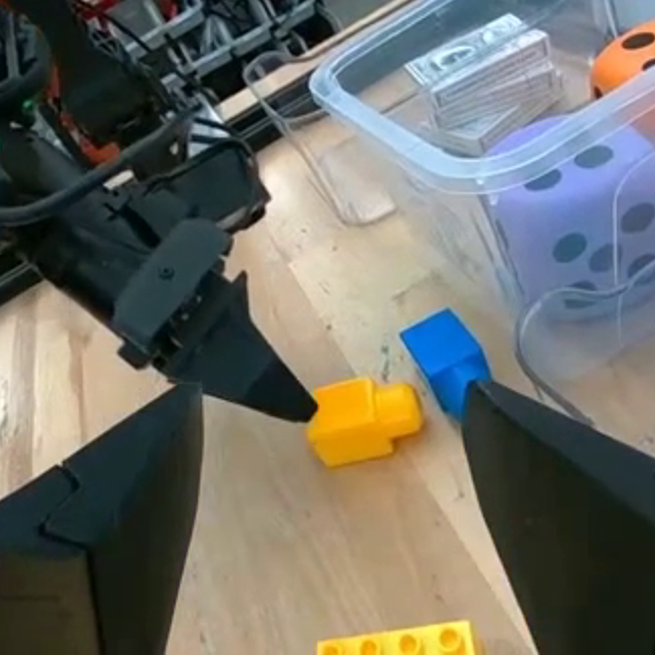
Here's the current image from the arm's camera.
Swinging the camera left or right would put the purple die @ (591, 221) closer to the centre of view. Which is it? right
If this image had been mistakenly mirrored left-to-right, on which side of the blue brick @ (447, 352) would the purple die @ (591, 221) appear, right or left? left
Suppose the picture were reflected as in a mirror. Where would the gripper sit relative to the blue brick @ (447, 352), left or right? right
